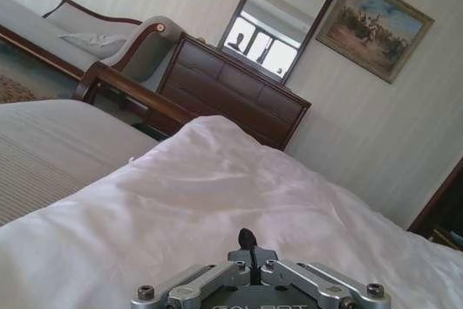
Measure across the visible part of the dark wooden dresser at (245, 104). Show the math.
Real span ≈ 111.5 cm
Edge pixels: (170, 63), (293, 131)
Span in pixels = √((293 − 170)² + (131 − 63)²) = 141 px
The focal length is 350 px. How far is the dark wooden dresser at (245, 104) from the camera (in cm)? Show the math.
Distance = focal length × real span / span in pixels = 350 × 111.5 / 141 = 276.8 cm
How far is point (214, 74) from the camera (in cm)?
269.3
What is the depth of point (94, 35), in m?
2.545
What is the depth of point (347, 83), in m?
3.103
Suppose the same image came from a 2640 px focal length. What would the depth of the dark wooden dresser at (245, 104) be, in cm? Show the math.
Distance = focal length × real span / span in pixels = 2640 × 111.5 / 141 = 2087.7 cm
